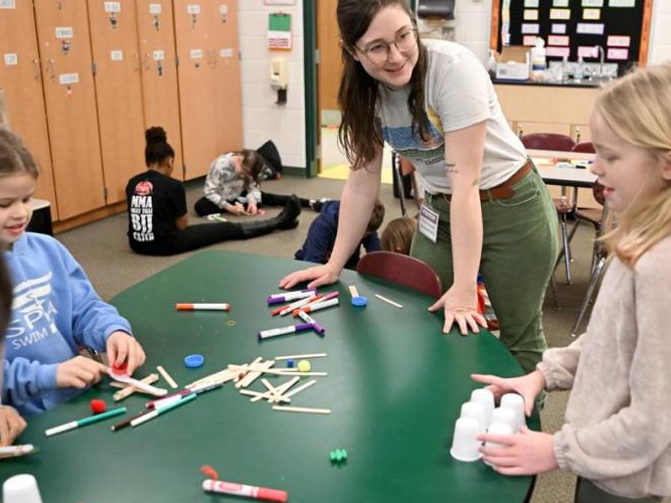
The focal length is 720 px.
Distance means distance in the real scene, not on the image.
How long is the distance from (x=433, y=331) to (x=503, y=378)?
0.28 m

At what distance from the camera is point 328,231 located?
3253 millimetres

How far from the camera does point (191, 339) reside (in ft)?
5.51

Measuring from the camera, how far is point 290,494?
112cm

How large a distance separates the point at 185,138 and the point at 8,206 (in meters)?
4.97

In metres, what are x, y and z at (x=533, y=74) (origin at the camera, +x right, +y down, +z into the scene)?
(1.61, -1.43, 5.86)

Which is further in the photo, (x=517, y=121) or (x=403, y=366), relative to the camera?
(x=517, y=121)

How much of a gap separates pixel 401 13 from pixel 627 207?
803mm

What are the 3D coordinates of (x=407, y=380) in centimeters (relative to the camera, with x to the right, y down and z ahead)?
(15, 27, 148)

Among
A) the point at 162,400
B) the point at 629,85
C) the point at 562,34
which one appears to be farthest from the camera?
the point at 562,34

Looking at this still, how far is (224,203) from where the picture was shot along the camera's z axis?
5870 mm

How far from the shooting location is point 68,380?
1419 mm

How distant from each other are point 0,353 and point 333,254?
5.10 feet

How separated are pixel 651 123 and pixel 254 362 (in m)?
0.91

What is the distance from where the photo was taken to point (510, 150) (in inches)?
79.8

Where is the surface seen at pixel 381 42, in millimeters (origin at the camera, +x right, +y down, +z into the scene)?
(111, -501, 1736)

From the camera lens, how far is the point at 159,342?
65.5 inches

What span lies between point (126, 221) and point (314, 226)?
2.82 m

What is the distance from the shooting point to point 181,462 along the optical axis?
121 centimetres

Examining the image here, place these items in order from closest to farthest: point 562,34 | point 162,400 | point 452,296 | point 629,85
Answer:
1. point 629,85
2. point 162,400
3. point 452,296
4. point 562,34

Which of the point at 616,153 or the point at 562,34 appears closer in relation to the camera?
the point at 616,153

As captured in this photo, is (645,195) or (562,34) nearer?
(645,195)

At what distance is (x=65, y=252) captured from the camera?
182cm
